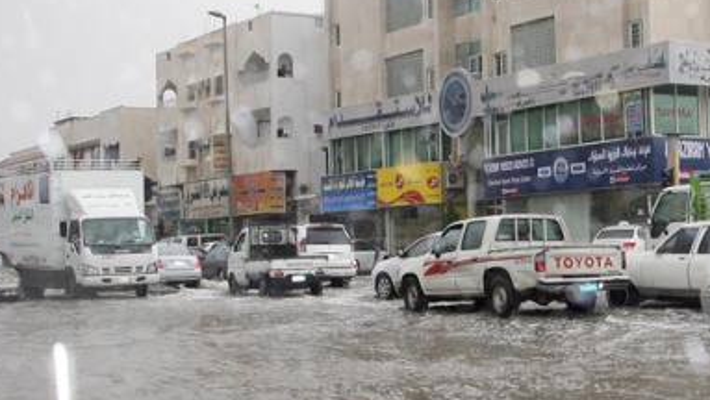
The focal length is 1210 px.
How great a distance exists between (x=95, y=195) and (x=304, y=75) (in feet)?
101

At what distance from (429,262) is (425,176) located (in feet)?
89.3

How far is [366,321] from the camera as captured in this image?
20.0 meters

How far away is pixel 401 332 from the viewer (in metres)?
17.4

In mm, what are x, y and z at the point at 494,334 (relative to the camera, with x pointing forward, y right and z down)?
(16479, 1903, 1848)

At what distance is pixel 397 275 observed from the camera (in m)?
26.2

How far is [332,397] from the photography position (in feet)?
35.1

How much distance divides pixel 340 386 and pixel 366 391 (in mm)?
538

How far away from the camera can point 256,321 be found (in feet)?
68.3

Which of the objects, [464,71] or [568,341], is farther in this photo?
[464,71]

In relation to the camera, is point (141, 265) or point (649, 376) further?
point (141, 265)

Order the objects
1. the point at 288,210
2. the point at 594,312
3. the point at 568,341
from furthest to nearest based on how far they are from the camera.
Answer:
the point at 288,210
the point at 594,312
the point at 568,341

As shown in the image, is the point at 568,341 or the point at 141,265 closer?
the point at 568,341

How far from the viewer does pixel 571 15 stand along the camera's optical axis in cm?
4214

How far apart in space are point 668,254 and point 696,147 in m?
19.8

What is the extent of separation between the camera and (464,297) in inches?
813

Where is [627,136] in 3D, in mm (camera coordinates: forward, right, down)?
(38658, 8826, -2105)

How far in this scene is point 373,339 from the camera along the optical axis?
16.4m

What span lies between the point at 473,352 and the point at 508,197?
101ft

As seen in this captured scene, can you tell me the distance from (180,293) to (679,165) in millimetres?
15717

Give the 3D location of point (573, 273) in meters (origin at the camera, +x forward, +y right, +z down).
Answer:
(18.77, 3.43, 1.15)

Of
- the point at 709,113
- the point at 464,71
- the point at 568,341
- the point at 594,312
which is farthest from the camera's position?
the point at 464,71

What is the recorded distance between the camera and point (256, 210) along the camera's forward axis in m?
61.1
